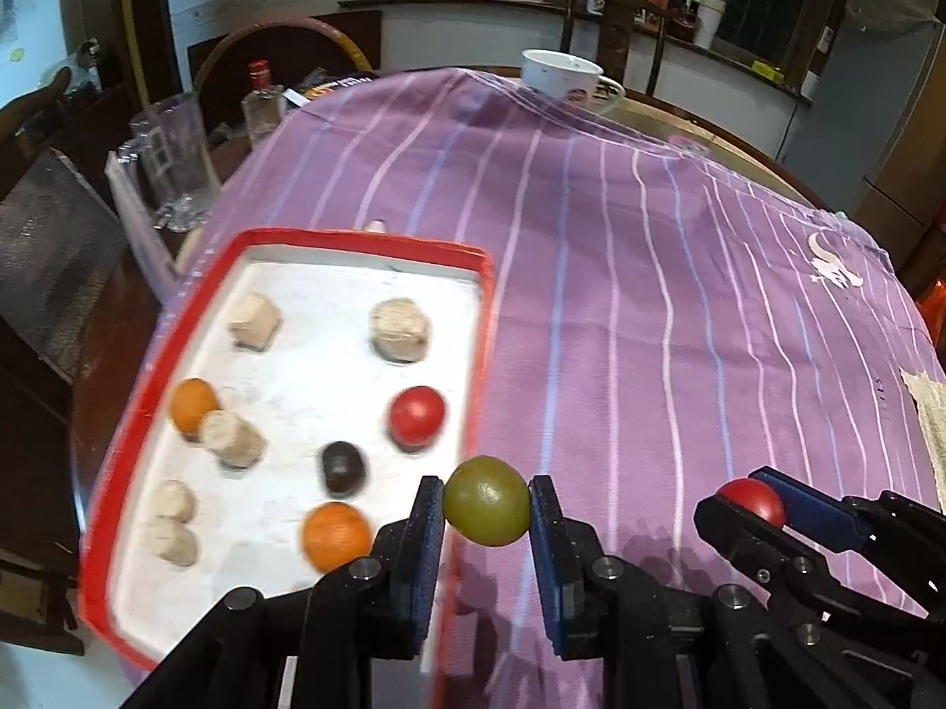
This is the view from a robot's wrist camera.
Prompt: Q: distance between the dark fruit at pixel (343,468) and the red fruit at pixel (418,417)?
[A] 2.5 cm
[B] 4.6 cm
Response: [B] 4.6 cm

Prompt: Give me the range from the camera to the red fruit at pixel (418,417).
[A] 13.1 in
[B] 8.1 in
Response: [B] 8.1 in

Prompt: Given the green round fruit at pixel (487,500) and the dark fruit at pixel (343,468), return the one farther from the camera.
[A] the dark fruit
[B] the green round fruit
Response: [A] the dark fruit

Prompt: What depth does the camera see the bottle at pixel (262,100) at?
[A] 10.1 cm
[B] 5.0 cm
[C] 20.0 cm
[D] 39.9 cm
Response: [D] 39.9 cm

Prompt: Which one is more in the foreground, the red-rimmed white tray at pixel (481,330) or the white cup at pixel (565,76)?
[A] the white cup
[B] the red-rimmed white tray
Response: [B] the red-rimmed white tray

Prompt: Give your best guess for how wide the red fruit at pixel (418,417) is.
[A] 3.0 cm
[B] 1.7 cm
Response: [A] 3.0 cm

